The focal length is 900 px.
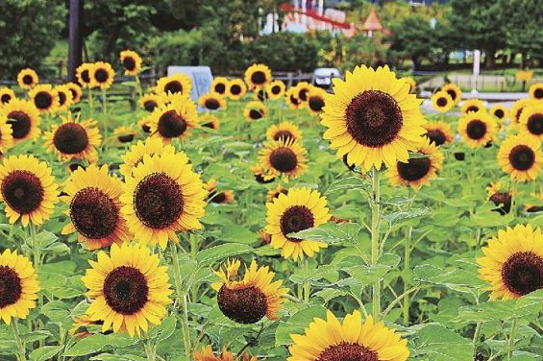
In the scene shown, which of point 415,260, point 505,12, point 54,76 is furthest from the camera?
point 505,12

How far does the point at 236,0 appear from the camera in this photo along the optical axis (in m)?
31.9

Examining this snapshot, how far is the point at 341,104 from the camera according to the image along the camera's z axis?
221 centimetres

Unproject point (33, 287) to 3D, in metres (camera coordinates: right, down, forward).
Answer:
(-0.69, 0.31, 2.63)

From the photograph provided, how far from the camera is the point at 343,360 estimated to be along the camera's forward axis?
1666 millimetres

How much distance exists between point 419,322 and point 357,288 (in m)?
2.32

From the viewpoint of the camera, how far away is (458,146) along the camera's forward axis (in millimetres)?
6163

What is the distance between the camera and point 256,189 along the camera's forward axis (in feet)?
16.6

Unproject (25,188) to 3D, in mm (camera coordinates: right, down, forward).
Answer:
(-798, 27, 2954)

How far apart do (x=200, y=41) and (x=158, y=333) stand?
3091cm

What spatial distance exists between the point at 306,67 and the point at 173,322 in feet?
112

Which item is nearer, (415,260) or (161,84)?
(415,260)

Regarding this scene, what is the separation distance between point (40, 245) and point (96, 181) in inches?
33.0

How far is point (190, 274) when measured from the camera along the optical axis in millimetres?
2243

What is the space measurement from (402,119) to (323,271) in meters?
0.45

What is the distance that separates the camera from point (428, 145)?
3.59m

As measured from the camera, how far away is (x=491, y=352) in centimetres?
312

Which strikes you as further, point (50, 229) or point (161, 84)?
point (161, 84)

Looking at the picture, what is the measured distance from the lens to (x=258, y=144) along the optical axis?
7.46 metres

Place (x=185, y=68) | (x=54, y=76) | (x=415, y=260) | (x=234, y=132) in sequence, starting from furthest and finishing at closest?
(x=54, y=76) → (x=185, y=68) → (x=234, y=132) → (x=415, y=260)

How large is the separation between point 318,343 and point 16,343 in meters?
1.13

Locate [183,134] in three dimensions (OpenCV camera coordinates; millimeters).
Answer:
(-442, -228, 4537)

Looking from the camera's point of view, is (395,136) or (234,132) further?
(234,132)
